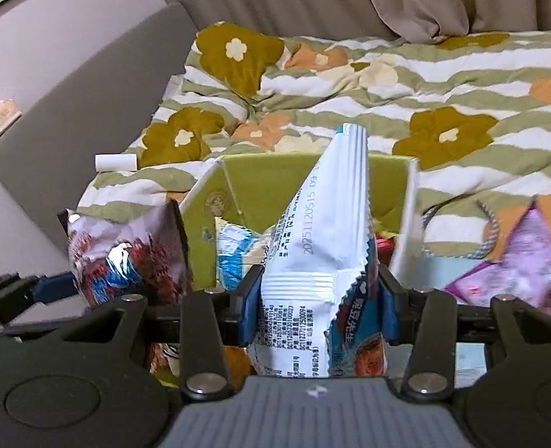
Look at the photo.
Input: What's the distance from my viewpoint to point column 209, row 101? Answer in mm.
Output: The depth is 1227 millimetres.
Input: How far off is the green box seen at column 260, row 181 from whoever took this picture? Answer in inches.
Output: Around 18.7 inches.
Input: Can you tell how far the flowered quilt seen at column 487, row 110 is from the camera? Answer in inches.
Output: Around 30.6 inches.
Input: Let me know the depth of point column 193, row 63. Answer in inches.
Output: 49.0 inches, roughly.
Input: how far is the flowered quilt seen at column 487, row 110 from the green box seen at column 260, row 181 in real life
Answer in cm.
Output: I get 64.6 centimetres.
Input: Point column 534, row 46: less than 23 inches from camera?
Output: no
